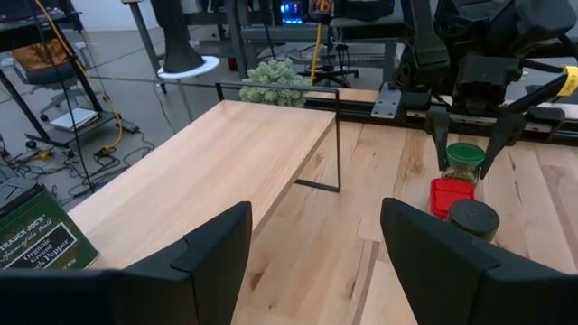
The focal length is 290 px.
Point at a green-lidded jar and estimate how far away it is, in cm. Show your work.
Location: (466, 154)
Opposite edges: (459, 178), (467, 143)
Span in the image = √((467 - 459)² + (178 - 143)²) = 36 px
Actual span ≈ 4.8 cm
Distance = focal length × actual span / span in the image = 290 × 4.8 / 36 = 38.7 cm
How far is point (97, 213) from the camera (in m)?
0.290
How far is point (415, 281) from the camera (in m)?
0.082
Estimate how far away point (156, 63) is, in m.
3.100
